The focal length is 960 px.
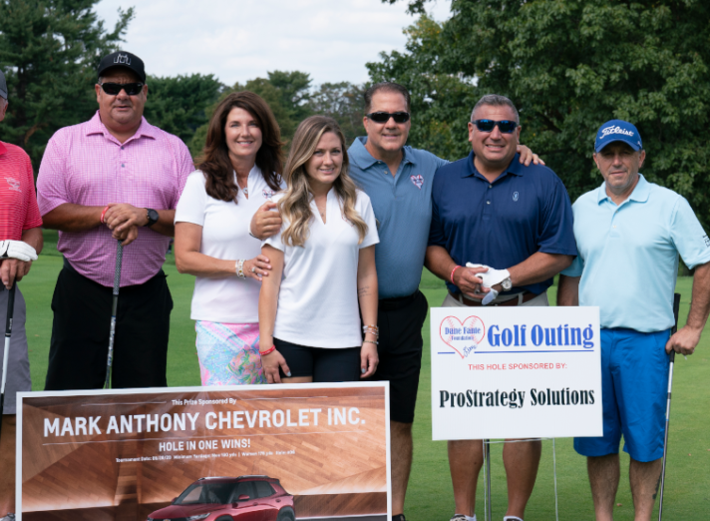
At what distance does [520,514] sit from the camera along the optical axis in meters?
4.82

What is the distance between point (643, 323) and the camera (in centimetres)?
463

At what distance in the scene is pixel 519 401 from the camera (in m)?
4.37

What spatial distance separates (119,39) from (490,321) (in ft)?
182

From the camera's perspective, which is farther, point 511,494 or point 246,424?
point 511,494

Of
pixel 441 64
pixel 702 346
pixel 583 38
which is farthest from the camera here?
pixel 441 64

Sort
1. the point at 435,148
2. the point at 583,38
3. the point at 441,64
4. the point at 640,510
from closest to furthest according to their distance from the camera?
the point at 640,510 → the point at 583,38 → the point at 441,64 → the point at 435,148

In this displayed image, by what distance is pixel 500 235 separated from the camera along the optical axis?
15.5 ft

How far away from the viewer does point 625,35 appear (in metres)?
24.9

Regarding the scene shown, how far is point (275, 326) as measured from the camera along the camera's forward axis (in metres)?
4.25

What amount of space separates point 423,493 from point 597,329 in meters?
1.82

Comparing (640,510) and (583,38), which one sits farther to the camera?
(583,38)

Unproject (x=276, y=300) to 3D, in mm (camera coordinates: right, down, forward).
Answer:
(-346, 178, 4237)

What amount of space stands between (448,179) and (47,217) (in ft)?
6.62

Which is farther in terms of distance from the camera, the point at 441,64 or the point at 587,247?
the point at 441,64

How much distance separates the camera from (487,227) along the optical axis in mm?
4745

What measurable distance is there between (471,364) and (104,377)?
181cm

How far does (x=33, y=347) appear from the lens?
36.3 ft

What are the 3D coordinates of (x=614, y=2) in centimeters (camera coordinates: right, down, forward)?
(677, -673, 2542)

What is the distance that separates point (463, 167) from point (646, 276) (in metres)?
1.03

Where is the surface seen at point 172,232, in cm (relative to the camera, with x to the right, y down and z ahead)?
(-92, -14, 479)

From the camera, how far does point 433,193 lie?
4.88m

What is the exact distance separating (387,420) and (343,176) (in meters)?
1.10
